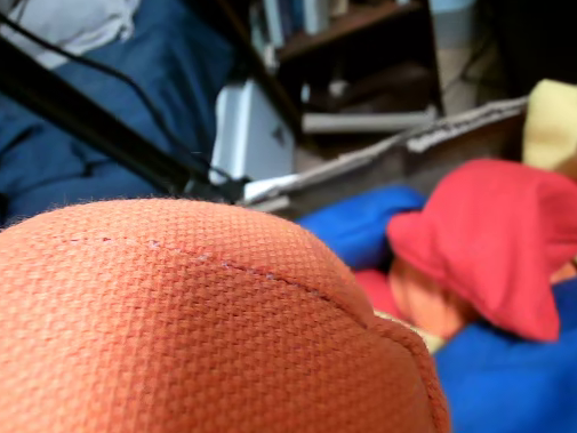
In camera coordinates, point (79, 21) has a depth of 72.6 cm.
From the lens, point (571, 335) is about 13.3 cm away.
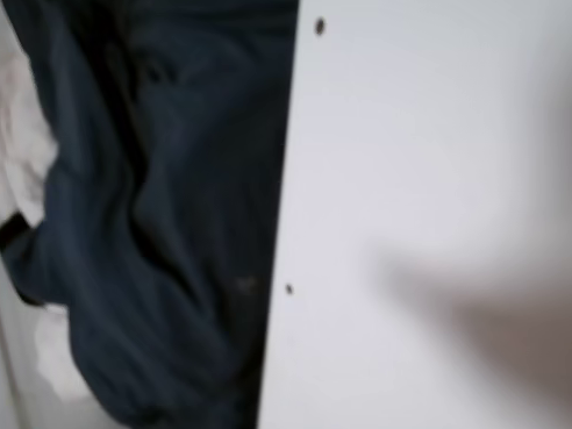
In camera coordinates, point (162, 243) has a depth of 48.2 cm.
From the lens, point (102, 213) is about 52.4 cm away.
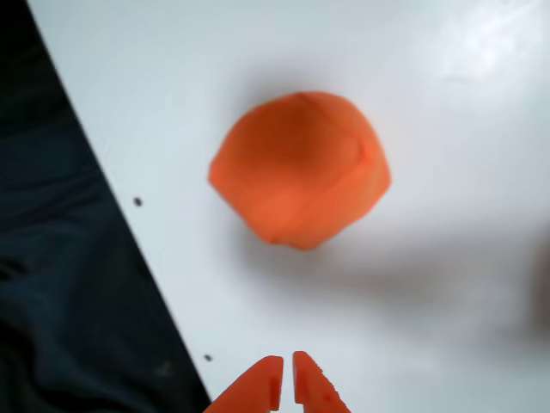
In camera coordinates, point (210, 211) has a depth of 24.4 cm.
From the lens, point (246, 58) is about 18.8 cm away.
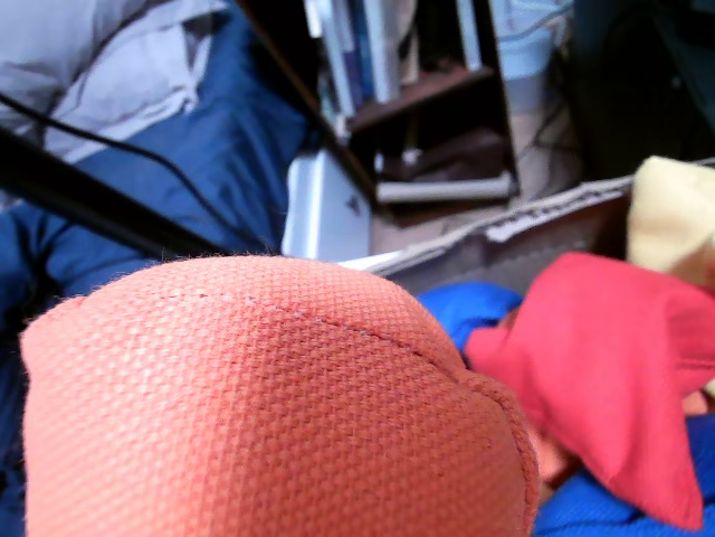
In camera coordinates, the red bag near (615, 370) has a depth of 9.9 cm.
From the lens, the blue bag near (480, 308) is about 14.7 cm away.
